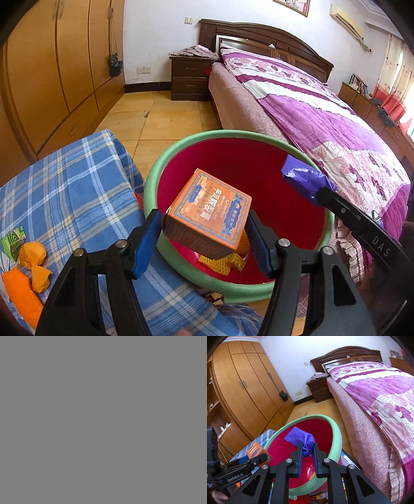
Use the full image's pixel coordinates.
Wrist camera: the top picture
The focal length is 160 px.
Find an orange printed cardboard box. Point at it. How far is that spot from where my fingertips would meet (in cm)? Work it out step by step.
Where the fingertips would meet: at (204, 212), depth ~ 13.1 cm
Orange printed cardboard box: at (209, 214), depth ~ 9.4 cm
Forward = object depth - fingertip depth = 9.4 - 13.1 = -3.7 cm
Right of the fingertips ~ 0.3 cm
Down from the fingertips ~ -0.8 cm
Distance = sqrt(forward**2 + right**2 + down**2) = sqrt((-3.7)**2 + 0.3**2 + (-0.8)**2) = 3.8 cm
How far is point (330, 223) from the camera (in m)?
0.143
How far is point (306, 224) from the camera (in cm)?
19.2
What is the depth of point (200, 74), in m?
1.439
